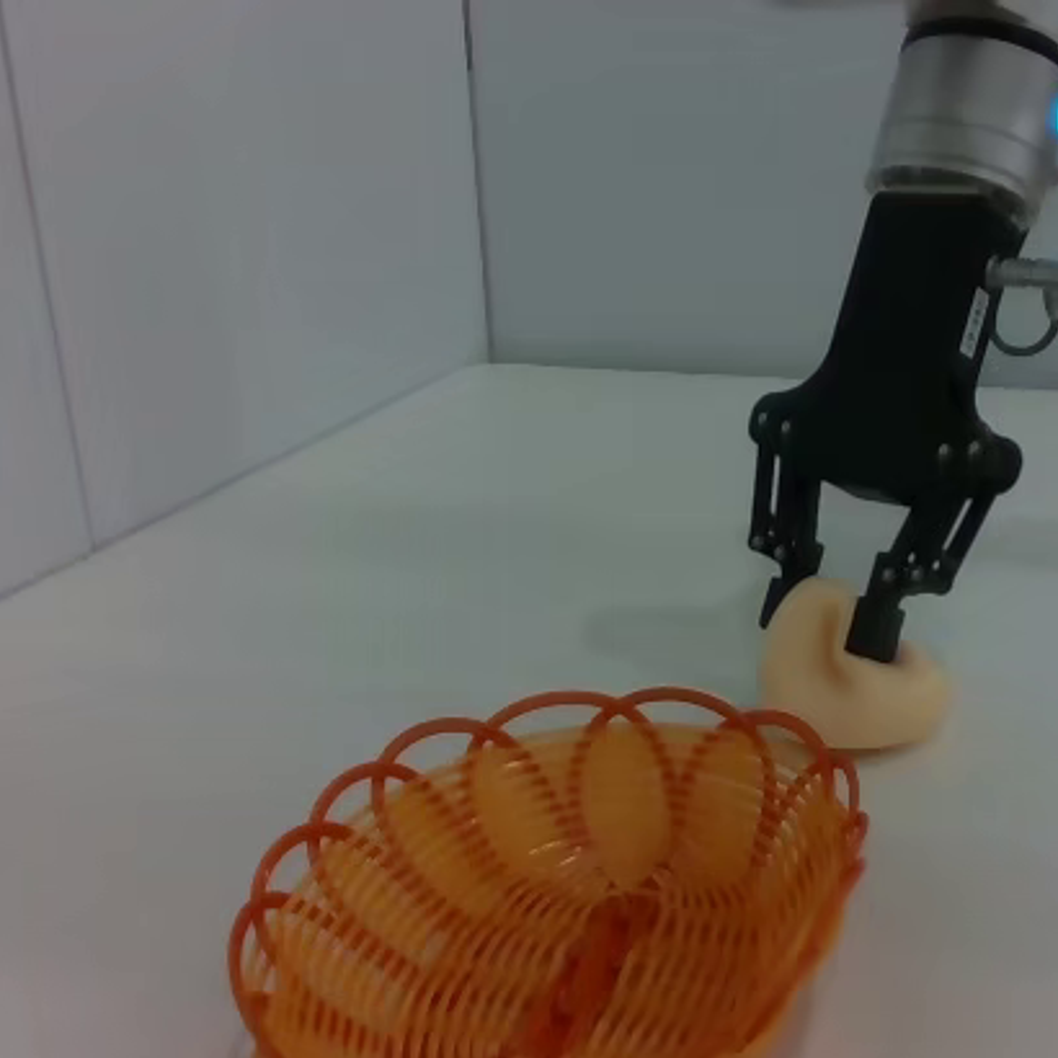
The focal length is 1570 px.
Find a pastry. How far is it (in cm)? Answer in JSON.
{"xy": [883, 698], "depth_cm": 49.1}
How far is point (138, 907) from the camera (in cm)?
43.1
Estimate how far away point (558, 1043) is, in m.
0.355
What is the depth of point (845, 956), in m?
0.402
